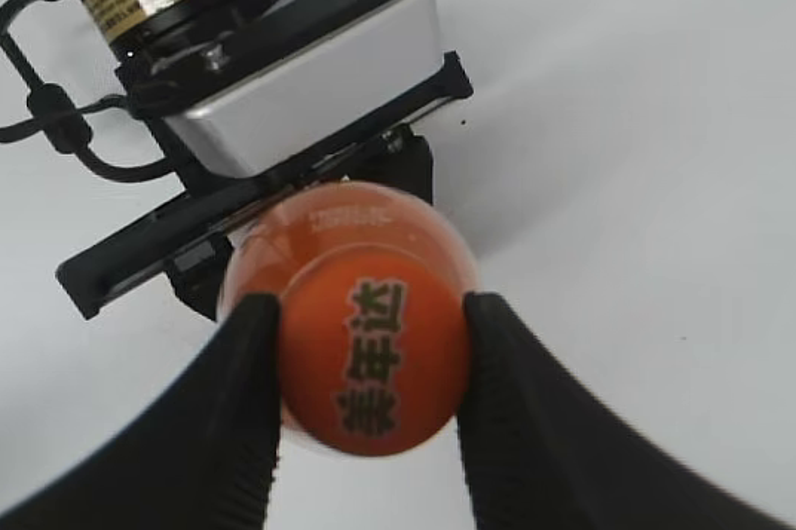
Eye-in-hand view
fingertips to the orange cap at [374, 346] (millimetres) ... 17
